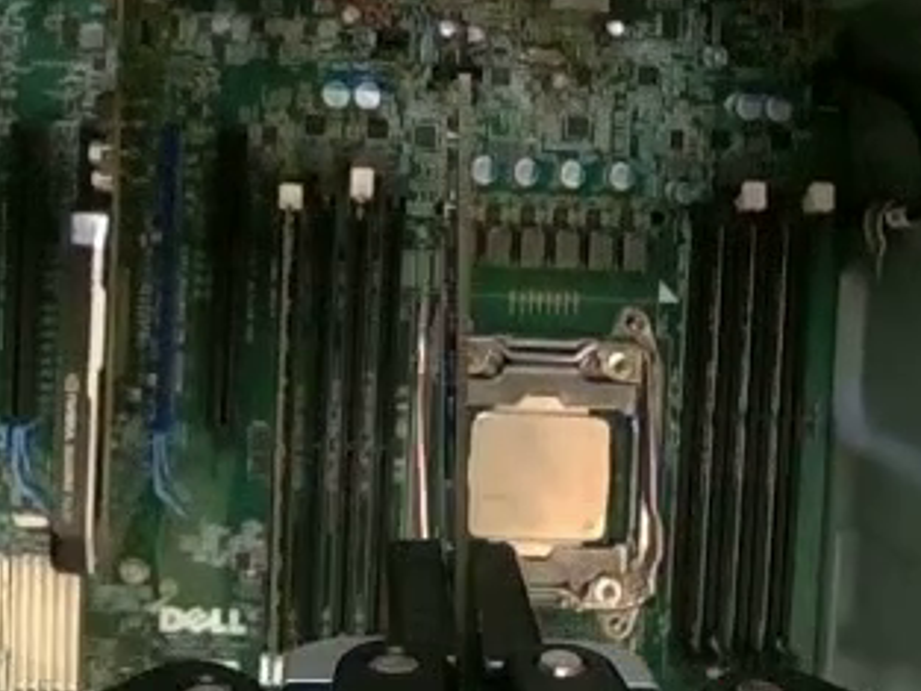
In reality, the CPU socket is 5.9 cm wide.
